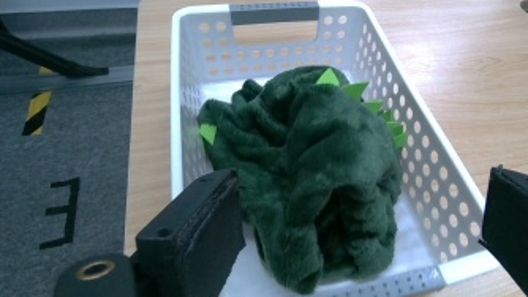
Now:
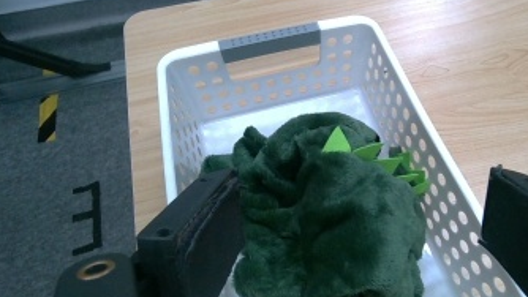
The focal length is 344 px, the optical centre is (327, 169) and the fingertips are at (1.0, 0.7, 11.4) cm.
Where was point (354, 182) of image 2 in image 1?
[341, 110]
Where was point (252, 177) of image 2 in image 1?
[247, 115]
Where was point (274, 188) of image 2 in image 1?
[266, 128]
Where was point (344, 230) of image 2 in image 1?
[329, 141]
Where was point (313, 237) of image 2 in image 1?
[299, 153]
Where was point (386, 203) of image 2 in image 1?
[367, 124]
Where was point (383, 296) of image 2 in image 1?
[359, 202]
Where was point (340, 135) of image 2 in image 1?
[331, 73]
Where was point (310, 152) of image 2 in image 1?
[303, 87]
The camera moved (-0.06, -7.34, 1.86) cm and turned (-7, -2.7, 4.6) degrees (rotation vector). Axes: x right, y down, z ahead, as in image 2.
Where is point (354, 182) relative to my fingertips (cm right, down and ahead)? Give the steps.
Match in image 1: (341, 110)
Lens distortion: small
With the camera's turn undone = (341, 110) rotated by (7, 2.7, -4.6) degrees = (351, 64)
Shift in y = 64 − 182 = -118 px
Pixels from centre = 64 − 169 = -105 px
Depth = (focal length × move down − pixels from centre × move ahead) / shift = (344 × (-7.34) − (-105) × 1.86) / (-118) = (-2524.96 − (-195.3)) / (-118) = -2329.66 / (-118) = 19.7 cm
Right of the camera = (x − centre x) × depth / focal length = (354 − 327) × 19.7 / 344 = 1.5 cm
Down from the camera = (y − centre y) × depth / focal length = (182 − 169) × 19.7 / 344 = 0.7 cm
Offset = (right, down, depth) − fingertips = (1.5, 0.7, 19.7) − (1.0, 0.7, 11.4) = (0.5, 0.0, 8.3) cm
Would closing now pinch that exact spot? no
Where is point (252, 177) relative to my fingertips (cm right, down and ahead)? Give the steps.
Match in image 1: (247, 115)
Lens distortion: small
With the camera's turn undone = (247, 115) rotated by (7, 2.7, -4.6) degrees = (256, 78)
Shift in y = 78 − 177 = -99 px
Pixels from centre = 78 − 169 = -91 px
Depth = (focal length × move down − pixels from centre × move ahead) / shift = (344 × (-7.34) − (-91) × 1.86) / (-99) = (-2524.96 − (-169.26)) / (-99) = -2355.7 / (-99) = 23.8 cm
Right of the camera = (x − centre x) × depth / focal length = (252 − 327) × 23.8 / 344 = -5.2 cm
Down from the camera = (y − centre y) × depth / focal length = (177 − 169) × 23.8 / 344 = 0.6 cm
Offset = (right, down, depth) − fingertips = (-5.2, 0.6, 23.8) − (1.0, 0.7, 11.4) = (-6.2, -0.1, 12.4) cm
Would closing now pinch that exact spot? no
